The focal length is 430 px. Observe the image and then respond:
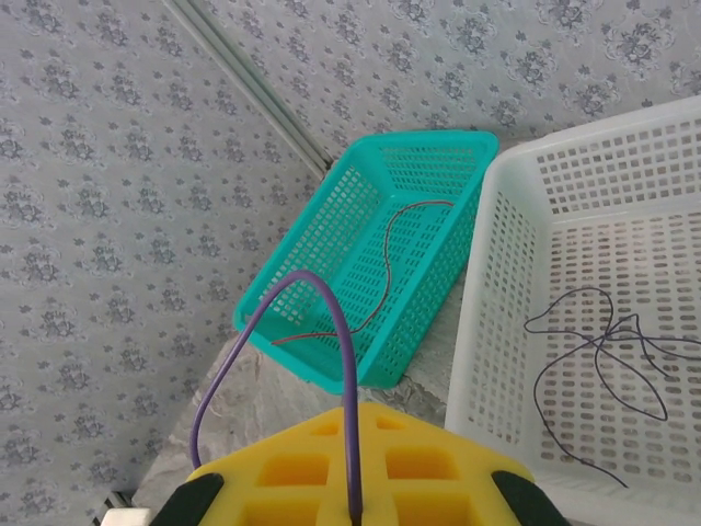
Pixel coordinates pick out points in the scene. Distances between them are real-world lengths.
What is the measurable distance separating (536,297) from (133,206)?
611 mm

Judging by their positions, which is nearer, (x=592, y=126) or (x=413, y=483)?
(x=413, y=483)

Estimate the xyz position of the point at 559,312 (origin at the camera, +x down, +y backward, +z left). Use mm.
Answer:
(51, -439, -214)

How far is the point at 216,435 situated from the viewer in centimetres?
63.5

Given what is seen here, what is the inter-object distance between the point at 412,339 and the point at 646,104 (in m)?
0.40

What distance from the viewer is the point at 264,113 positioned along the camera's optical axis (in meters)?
0.84

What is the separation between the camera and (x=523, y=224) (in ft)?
1.57

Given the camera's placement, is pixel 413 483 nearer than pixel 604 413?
Yes

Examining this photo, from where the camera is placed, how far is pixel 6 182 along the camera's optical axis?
0.57 m

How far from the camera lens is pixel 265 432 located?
22.99 inches

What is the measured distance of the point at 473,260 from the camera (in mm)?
412

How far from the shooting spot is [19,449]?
60.5 centimetres

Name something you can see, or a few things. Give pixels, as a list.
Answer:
- thin dark cable [597, 351]
- red cable [388, 267]
- teal mesh basket [329, 378]

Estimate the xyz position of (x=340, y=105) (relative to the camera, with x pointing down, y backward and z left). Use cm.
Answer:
(-28.6, -77.5, 2.2)

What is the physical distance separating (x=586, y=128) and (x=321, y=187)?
1.173 feet

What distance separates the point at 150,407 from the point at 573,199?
725 mm

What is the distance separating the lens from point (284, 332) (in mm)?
609

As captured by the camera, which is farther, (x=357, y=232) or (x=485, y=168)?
(x=357, y=232)
